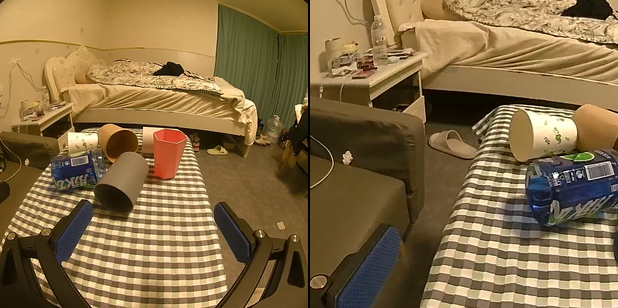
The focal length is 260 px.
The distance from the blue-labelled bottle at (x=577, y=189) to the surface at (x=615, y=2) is 2709 mm.
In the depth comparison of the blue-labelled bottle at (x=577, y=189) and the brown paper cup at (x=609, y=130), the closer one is the blue-labelled bottle.
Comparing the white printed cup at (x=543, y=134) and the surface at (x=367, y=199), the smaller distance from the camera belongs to the white printed cup at (x=543, y=134).
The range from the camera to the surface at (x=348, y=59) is 929 mm.
